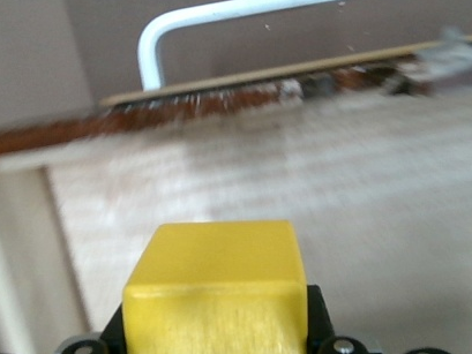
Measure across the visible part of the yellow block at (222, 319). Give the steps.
True span: about 4.9 cm
Opposite edges: (124, 319), (306, 319)
Span in the image = 306 - 124 = 182 px
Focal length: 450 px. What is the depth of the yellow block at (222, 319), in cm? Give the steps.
Distance from the camera = focal length * true span / span in the image = 450 * 4.9 / 182 = 12.1 cm
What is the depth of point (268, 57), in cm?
30.6
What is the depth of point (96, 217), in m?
0.22
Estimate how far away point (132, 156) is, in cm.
21.5
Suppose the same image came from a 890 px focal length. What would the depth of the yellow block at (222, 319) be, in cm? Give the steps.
Distance from the camera = focal length * true span / span in the image = 890 * 4.9 / 182 = 24.0 cm
